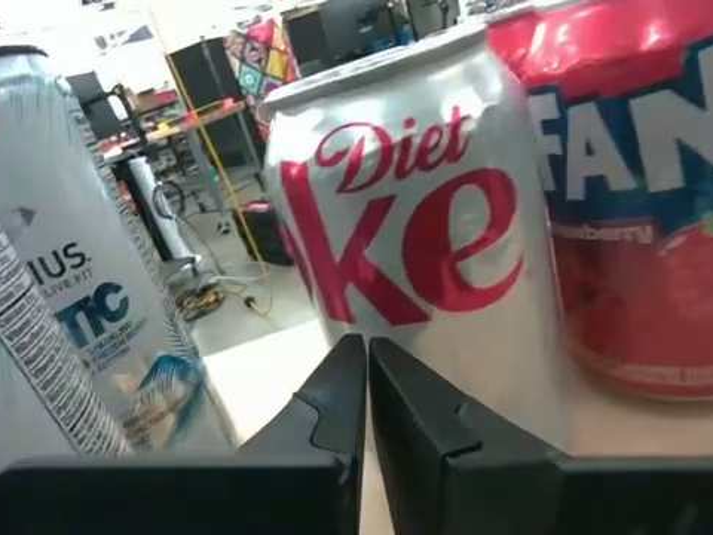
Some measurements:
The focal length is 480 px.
Checking: how far is the silver Diet Coke can seen at (x=415, y=244) from my camera right now?
A) 4.0 in
B) 1.0 in
C) 2.0 in
Answer: A
Checking: how far is the spot at (x=624, y=323) from my camera right now?
A) 2.8 in
B) 5.7 in
Answer: B
Checking: how far is the spot at (x=189, y=397) from my camera right now?
A) 6.3 in
B) 13.2 in
Answer: A
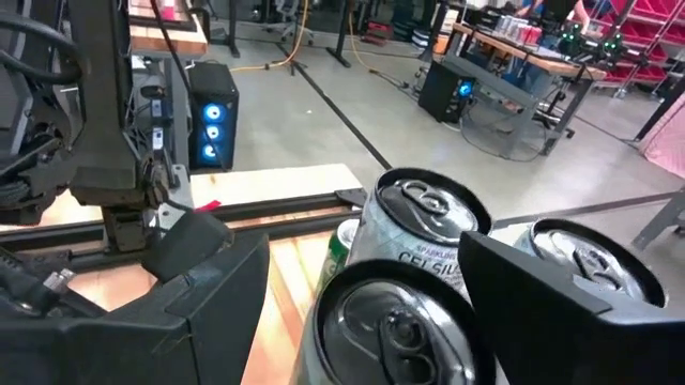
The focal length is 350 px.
Checking: how far is the tall silver can seen at (x=390, y=316) from my camera right now?
A) 4.2 in
B) 0.9 in
C) 0.4 in
D) 1.9 in
Answer: A
Checking: how far is the spot at (x=573, y=178) from my camera right now?
A) 204.9 in
B) 111.9 in
Answer: B
Checking: how far is the spot at (x=377, y=222) from my camera right now?
A) 5.7 in
B) 3.2 in
C) 1.8 in
Answer: A
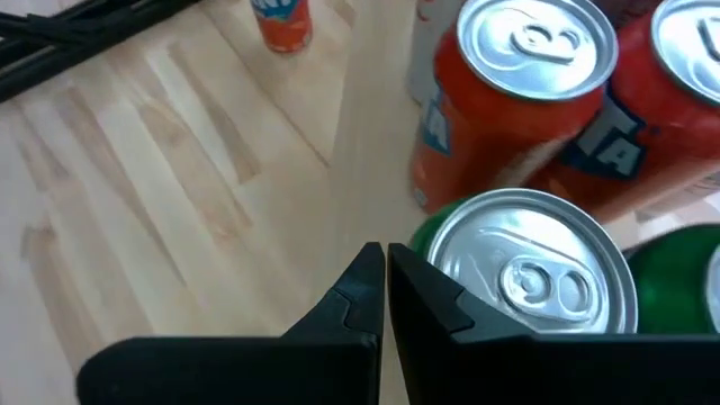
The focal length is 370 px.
Checking: how far is the green can seen at (x=529, y=276) from my camera right now?
A) 2.1 in
B) 6.8 in
C) 3.7 in
D) 12.5 in
Answer: C
Checking: how far is the spot at (x=509, y=329) from my camera right now?
A) 2.4 in
B) 3.3 in
Answer: A
Checking: how far is the spot at (x=113, y=331) from my camera right now?
A) 13.6 in
B) 6.3 in
Answer: A
